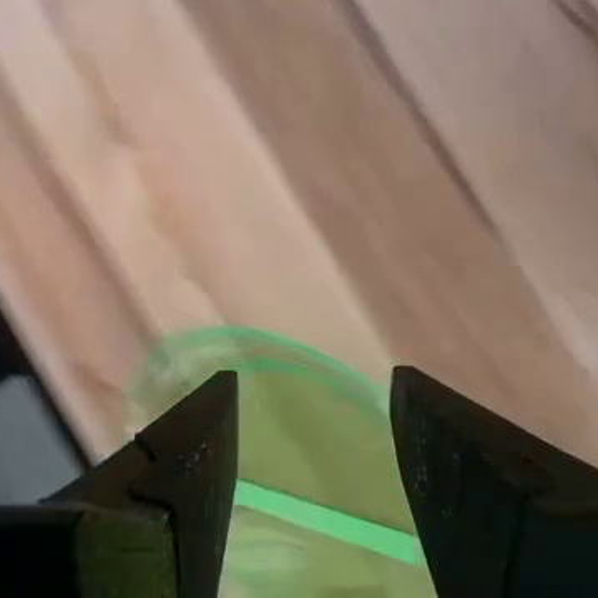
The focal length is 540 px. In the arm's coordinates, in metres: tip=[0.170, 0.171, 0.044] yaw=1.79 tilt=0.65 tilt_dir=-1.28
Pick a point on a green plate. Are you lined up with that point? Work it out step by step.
Green plate: at (271, 449)
Going straight down, the gripper lands at: (420, 308)
Error right in the picture ≈ -0.046 m
Error up in the picture ≈ -0.067 m
Picture right, in the arm's axes = (cos(yaw), sin(yaw)) = (cos(1.79), sin(1.79)) = (-0.217, 0.976)
Picture up, in the arm's axes = (-sin(yaw), cos(yaw)) = (-0.976, -0.217)
Move = error right * picture right + error up * picture up = -0.046 * (-0.217, 0.976) + (-0.067) * (-0.976, -0.217) = (0.075, -0.030) m
Goal = tip + move = (0.170, 0.171) + (0.075, -0.030) = (0.245, 0.141) m
Distance to move = sqrt(0.075^2 + (-0.030)^2) = 0.081 m
Lined up (within 0.02 m)? 0.081 >= 0.02, so no
